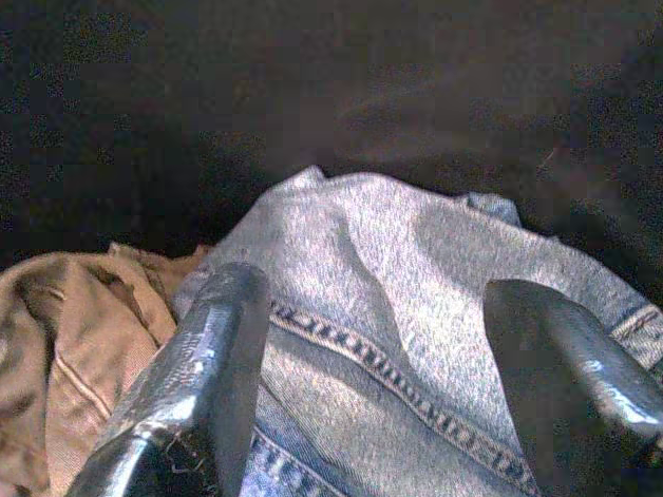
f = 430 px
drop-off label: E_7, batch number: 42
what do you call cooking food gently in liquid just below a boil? simmering
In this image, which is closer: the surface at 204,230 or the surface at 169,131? The surface at 169,131
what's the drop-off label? the drop-off label is E_7.
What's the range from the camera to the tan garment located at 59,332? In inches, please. 6.5in
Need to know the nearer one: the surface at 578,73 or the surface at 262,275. The surface at 262,275
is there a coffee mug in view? no, there's no coffee mug in view.
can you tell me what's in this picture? two shiny metallic gripper fingers are reaching over a crumpled piece of light blue denim, with some tan fabric beside it and a dark background behind.
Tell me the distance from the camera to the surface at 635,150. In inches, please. 6.2in
